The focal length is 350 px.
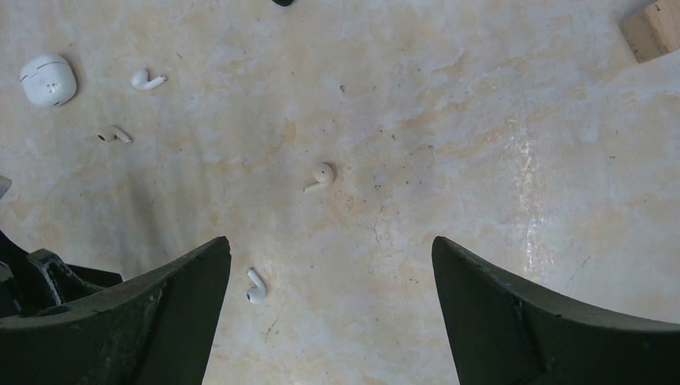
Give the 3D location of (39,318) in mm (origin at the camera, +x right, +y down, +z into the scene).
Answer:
(-55, 23, 63)

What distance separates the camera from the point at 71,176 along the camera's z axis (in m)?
0.371

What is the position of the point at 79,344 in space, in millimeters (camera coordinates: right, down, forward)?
(-46, 26, 60)

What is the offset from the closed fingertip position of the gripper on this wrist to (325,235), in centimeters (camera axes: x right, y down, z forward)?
(-0.9, 1.5, 15.2)

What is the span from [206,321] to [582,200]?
0.254 meters

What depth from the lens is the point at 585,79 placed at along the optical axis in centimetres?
23.2

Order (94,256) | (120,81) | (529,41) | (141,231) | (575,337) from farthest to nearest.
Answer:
1. (94,256)
2. (141,231)
3. (120,81)
4. (529,41)
5. (575,337)

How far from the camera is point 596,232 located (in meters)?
0.244

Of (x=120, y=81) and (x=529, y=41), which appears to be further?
(x=120, y=81)

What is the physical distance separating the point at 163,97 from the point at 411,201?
0.248m

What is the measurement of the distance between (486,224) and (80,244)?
0.419 meters

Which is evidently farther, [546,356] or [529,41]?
[529,41]

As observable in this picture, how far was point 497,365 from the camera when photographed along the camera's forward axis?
0.089m

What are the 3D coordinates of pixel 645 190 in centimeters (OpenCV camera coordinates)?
(20.8, -0.3, 23.3)

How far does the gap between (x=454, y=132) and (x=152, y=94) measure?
0.276 m

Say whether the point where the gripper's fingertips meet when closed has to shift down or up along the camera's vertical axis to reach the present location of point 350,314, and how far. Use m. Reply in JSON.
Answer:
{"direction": "down", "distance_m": 0.085}

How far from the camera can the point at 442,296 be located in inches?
5.27

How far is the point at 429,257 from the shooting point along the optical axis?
28.0 centimetres

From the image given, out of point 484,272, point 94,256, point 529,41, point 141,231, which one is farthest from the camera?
point 94,256

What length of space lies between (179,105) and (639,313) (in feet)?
1.336

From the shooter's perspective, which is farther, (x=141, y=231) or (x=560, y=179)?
(x=141, y=231)

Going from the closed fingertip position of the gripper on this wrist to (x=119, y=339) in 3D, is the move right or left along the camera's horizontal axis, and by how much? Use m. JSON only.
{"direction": "left", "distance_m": 0.042}

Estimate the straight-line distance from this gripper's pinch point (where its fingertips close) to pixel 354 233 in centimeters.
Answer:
14.6

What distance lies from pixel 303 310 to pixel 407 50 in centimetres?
23.8

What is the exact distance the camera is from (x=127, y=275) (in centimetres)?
37.1

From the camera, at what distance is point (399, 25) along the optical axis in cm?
25.9

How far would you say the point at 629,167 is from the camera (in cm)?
23.3
